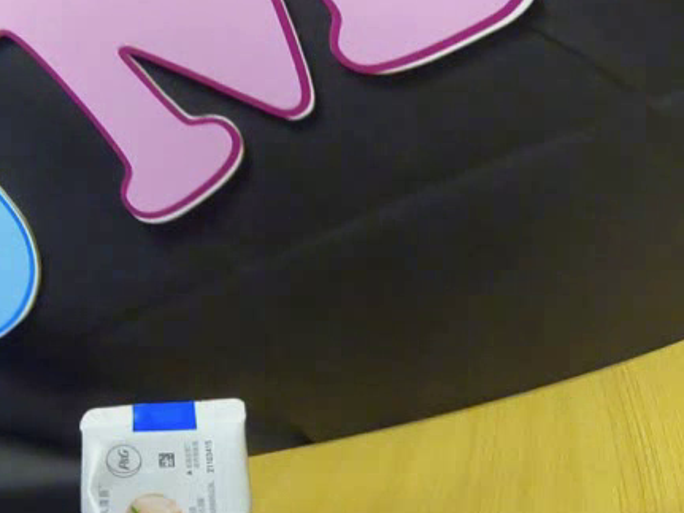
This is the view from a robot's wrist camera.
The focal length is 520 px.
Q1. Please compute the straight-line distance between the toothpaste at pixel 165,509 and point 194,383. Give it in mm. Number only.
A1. 405

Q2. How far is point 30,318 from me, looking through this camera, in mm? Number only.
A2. 467

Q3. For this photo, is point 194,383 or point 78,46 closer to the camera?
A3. point 78,46

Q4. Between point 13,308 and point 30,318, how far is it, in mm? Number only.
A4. 24

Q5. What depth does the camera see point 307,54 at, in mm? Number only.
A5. 326

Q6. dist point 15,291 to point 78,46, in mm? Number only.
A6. 301

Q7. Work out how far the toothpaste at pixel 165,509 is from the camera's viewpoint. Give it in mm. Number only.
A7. 108

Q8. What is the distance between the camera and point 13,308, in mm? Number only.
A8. 462

